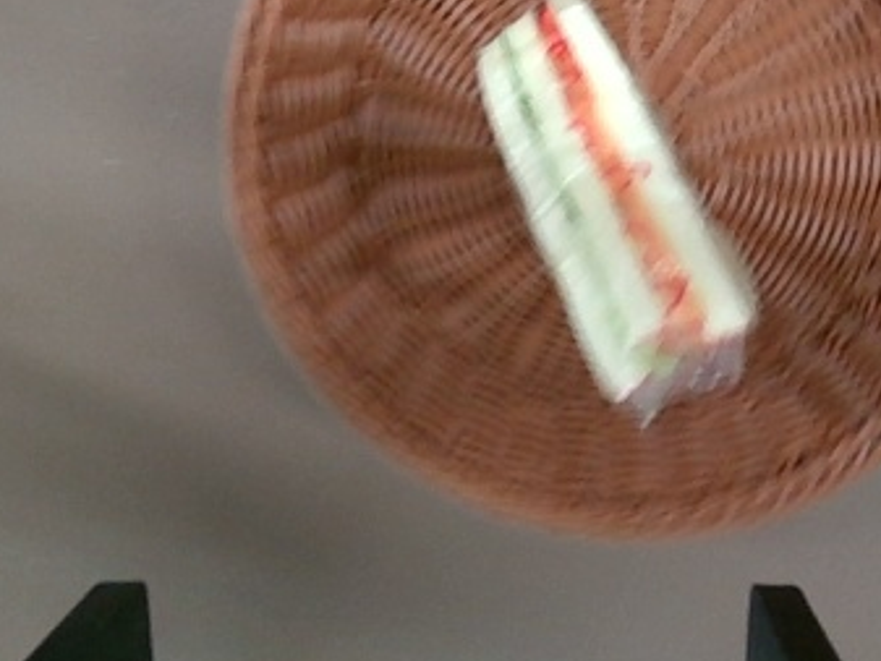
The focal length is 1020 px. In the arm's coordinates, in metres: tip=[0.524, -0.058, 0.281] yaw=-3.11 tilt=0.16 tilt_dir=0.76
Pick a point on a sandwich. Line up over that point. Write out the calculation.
Sandwich: at (615, 210)
Where the gripper would land: (576, 227)
Error right in the image: about 0.019 m
Error up in the image: about 0.030 m
Image right, in the arm's axes = (cos(yaw), sin(yaw)) = (cos(-3.11), sin(-3.11)) = (-1.000, -0.032)
Image up, in the arm's axes = (-sin(yaw), cos(yaw)) = (0.032, -1.000)
Move = error right * image right + error up * image up = 0.019 * (-1.000, -0.032) + 0.030 * (0.032, -1.000) = (-0.018, -0.031) m
Target = tip + move = (0.524, -0.058) + (-0.018, -0.031) = (0.506, -0.089) m
Length of the move = sqrt((-0.018)^2 + (-0.031)^2) = 0.036 m
Already lined up (within 0.02 m)? 0.036 >= 0.02, so no
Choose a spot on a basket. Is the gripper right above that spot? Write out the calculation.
Basket: at (343, 262)
Where the gripper would land: (576, 227)
Error right in the image: about -0.092 m
Error up in the image: about -0.010 m
Image right, in the arm's axes = (cos(yaw), sin(yaw)) = (cos(-3.11), sin(-3.11)) = (-1.000, -0.032)
Image up, in the arm's axes = (-sin(yaw), cos(yaw)) = (0.032, -1.000)
Move = error right * image right + error up * image up = -0.092 * (-1.000, -0.032) + (-0.010) * (0.032, -1.000) = (0.092, 0.013) m
Target = tip + move = (0.524, -0.058) + (0.092, 0.013) = (0.616, -0.045) m
Length of the move = sqrt(0.092^2 + 0.013^2) = 0.093 m
Lined up (within 0.02 m)? 0.093 >= 0.02, so no
